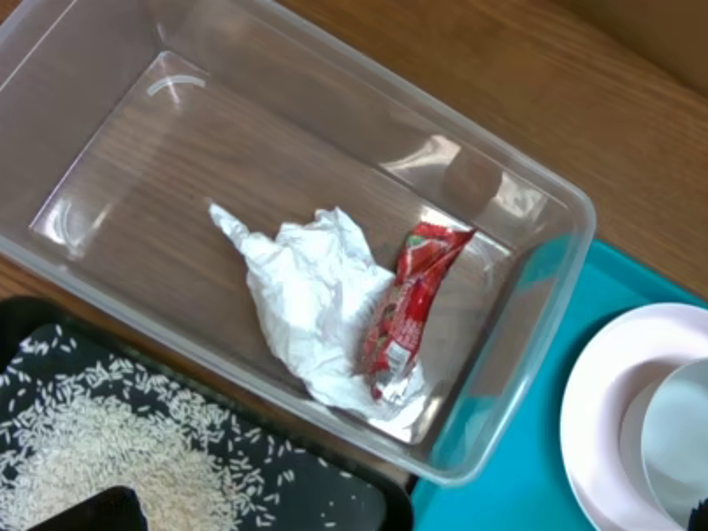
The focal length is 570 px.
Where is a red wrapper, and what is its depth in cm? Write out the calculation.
Position in the image: (436, 243)
Edges: (372, 393), (444, 226)
Size in pixels = √((444 - 372)² + (393 - 226)²) = 182 px
Physical size ≈ 12.7 cm
Distance from the camera = focal length · physical size / size in pixels = 570 · 12.7 / 182 = 39.8 cm
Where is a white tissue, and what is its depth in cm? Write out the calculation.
Position in the image: (318, 282)
Edges: (267, 342), (385, 289)
Size in pixels = √((385 - 267)² + (342 - 289)²) = 129 px
Physical size ≈ 8.2 cm
Distance from the camera = focal length · physical size / size in pixels = 570 · 8.2 / 129 = 36.2 cm
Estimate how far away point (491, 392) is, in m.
0.33
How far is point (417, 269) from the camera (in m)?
0.37
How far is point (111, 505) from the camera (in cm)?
8.6
